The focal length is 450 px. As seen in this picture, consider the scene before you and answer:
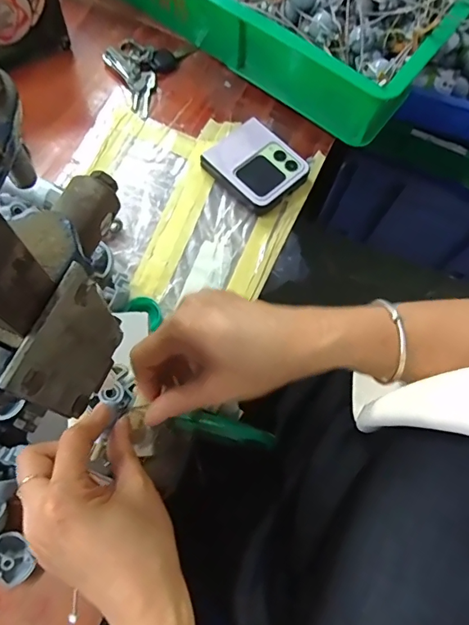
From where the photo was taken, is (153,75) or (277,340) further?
(153,75)

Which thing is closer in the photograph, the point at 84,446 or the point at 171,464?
the point at 84,446

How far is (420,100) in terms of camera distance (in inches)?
28.80

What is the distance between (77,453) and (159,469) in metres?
0.096

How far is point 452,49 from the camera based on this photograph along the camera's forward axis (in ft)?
2.648

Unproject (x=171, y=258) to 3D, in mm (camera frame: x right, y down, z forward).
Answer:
(-60, -52, 426)

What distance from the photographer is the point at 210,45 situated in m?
0.516

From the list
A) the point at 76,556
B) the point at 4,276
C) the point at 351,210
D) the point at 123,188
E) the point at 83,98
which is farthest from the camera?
the point at 351,210

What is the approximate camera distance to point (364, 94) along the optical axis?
41.6 cm

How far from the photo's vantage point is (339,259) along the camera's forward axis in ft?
4.018

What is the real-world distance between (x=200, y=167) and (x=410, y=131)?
491mm

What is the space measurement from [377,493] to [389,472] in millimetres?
15

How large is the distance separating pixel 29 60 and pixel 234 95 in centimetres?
23.6

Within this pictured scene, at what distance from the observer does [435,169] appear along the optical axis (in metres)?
0.826

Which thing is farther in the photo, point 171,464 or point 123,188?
point 123,188

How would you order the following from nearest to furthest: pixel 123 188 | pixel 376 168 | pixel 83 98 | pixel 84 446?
1. pixel 84 446
2. pixel 123 188
3. pixel 83 98
4. pixel 376 168

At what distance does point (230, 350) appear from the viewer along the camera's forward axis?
26.7cm

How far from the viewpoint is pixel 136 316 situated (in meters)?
0.350

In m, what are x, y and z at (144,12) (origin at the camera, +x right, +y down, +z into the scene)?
(-0.110, -0.367, 0.546)

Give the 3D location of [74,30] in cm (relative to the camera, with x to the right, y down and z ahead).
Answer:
(-19.5, -34.3, 54.4)

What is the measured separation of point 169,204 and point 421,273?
3.159 feet

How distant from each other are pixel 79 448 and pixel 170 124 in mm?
367

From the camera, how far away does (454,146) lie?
2.541ft
